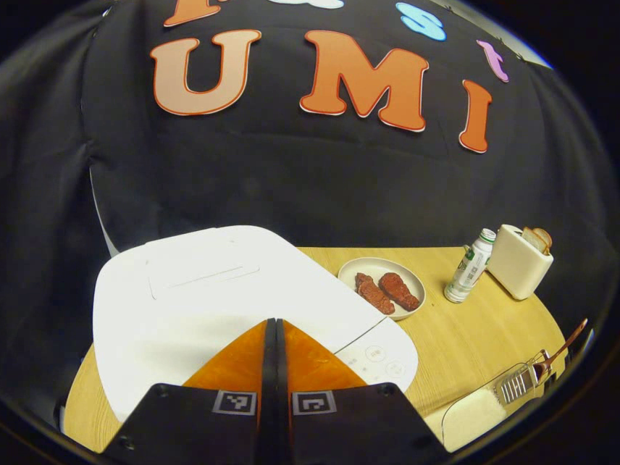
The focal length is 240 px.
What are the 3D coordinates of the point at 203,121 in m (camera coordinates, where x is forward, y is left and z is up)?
(0.483, 0.260, 0.327)

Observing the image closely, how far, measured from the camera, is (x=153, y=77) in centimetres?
37.9

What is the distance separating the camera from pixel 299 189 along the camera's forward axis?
1.992 feet

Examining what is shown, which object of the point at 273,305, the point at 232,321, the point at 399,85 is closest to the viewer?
the point at 232,321

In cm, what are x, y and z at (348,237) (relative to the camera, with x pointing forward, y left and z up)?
(69.5, -11.6, -1.6)

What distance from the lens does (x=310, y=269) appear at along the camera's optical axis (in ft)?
0.726

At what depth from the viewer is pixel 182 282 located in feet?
0.602

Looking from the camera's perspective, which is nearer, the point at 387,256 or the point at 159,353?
the point at 159,353

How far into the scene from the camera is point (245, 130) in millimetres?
511

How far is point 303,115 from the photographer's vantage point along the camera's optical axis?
50.6cm

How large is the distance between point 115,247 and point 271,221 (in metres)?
0.598

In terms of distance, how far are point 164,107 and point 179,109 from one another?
0.052m

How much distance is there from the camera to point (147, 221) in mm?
625

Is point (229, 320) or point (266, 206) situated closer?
point (229, 320)

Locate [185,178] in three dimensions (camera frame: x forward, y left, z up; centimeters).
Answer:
(55.6, 34.0, 17.2)

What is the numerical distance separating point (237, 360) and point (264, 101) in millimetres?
587

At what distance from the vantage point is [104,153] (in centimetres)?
45.4

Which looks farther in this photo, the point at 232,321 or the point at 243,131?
the point at 243,131

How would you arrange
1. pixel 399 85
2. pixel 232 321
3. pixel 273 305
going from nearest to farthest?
pixel 232 321 → pixel 273 305 → pixel 399 85

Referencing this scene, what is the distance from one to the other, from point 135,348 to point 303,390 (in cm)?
13.6

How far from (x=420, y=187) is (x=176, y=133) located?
710 mm

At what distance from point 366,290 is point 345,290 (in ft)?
0.926

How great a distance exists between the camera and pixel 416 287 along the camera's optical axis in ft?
1.571
